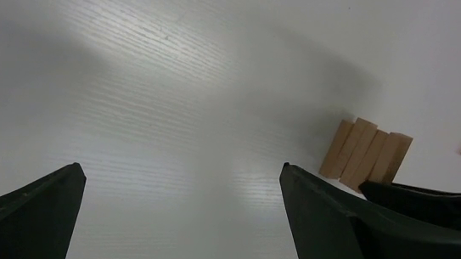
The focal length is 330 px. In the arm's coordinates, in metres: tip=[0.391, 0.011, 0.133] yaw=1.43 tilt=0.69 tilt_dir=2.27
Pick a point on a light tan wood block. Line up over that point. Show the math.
Light tan wood block: pixel (370, 131)
Spot straight below the gripper: (105, 101)
Gap right in the picture ≈ 0.285 m
Gap up in the picture ≈ -0.070 m
Picture right, in the arm's axes = (cos(yaw), sin(yaw)) = (cos(1.43), sin(1.43)) = (0.140, 0.990)
Picture up, in the arm's axes = (-sin(yaw), cos(yaw)) = (-0.990, 0.140)
Move = gap right × picture right + gap up × picture up = 0.285 × (0.140, 0.990) + (-0.070) × (-0.990, 0.140) = (0.109, 0.272) m
Goal = tip + move = (0.391, 0.011) + (0.109, 0.272) = (0.500, 0.283) m
Length of the move = √(0.109² + 0.272²) = 0.293 m
Lined up before moving (within 0.02 m)? 0.293 ≥ 0.02, so no
